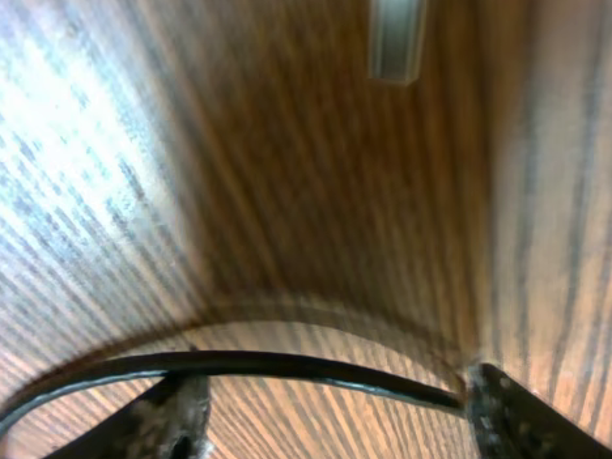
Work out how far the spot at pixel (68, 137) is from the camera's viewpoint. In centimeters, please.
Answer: 6.2 cm
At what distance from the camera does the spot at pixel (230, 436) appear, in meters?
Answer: 0.119 m
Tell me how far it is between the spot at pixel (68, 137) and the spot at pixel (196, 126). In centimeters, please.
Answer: 1.8 cm
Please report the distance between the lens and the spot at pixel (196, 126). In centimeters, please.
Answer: 6.0 cm
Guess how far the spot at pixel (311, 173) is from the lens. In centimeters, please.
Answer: 6.5 cm
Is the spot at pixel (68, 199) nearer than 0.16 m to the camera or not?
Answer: yes
